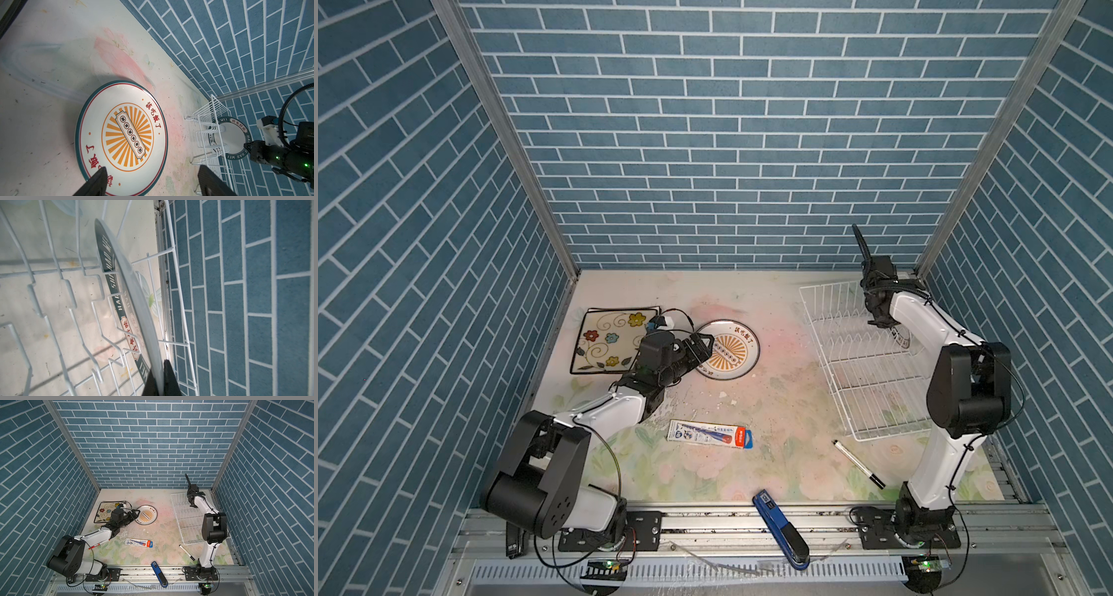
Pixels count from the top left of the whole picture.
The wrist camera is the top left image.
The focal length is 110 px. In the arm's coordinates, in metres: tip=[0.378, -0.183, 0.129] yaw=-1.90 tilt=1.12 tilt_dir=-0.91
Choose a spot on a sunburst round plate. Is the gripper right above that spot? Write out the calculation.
Sunburst round plate: at (122, 132)
Spot straight below the gripper: (95, 165)
Error right in the picture ≈ 0.045 m
Error up in the picture ≈ 0.051 m
Picture right, in the arm's axes = (cos(yaw), sin(yaw)) = (cos(-1.90), sin(-1.90)) = (-0.323, -0.946)
Picture up, in the arm's axes = (-sin(yaw), cos(yaw)) = (0.946, -0.323)
Move = error right * picture right + error up * picture up = 0.045 * (-0.323, -0.946) + 0.051 * (0.946, -0.323) = (0.034, -0.059) m
New position = tip + move = (0.378, -0.183) + (0.034, -0.059) = (0.412, -0.242) m
Distance to move = sqrt(0.034^2 + (-0.059)^2) = 0.068 m
Lined up (within 0.02 m)? 0.068 >= 0.02, so no
